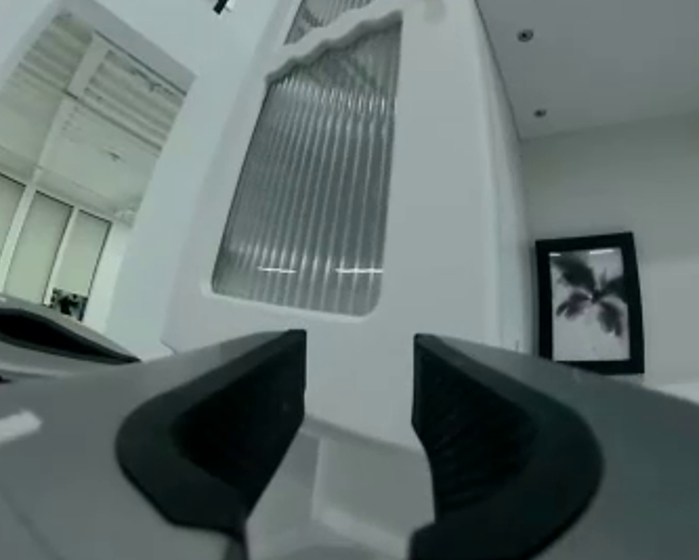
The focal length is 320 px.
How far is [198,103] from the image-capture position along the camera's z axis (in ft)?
3.70

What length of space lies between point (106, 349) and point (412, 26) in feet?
0.99

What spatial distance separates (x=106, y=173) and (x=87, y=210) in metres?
2.53

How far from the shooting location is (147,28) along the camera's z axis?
99.9 centimetres

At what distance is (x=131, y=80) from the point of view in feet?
5.16

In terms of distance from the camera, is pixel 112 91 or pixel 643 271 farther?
pixel 112 91

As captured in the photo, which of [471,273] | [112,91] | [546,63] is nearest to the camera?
[471,273]

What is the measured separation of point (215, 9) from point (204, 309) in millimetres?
2082

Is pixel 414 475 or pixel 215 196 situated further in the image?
pixel 414 475

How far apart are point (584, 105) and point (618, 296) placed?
220mm

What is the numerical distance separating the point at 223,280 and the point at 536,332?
321 millimetres

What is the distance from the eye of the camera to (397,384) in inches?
6.15

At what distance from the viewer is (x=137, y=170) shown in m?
3.14

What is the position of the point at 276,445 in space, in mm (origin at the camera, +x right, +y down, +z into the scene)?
(-21, 50, 95)

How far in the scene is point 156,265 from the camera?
3.119 feet

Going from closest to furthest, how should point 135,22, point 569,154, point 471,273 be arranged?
1. point 471,273
2. point 569,154
3. point 135,22

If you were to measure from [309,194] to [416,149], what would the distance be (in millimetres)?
95

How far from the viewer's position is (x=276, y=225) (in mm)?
251

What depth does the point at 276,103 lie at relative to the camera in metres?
0.29

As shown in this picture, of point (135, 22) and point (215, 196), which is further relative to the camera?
point (135, 22)

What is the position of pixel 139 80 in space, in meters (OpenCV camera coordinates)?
(-1.421, -1.207, 1.579)

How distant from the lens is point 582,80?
0.24 m

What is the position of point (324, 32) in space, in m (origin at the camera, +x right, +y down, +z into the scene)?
(-0.028, -0.244, 0.252)
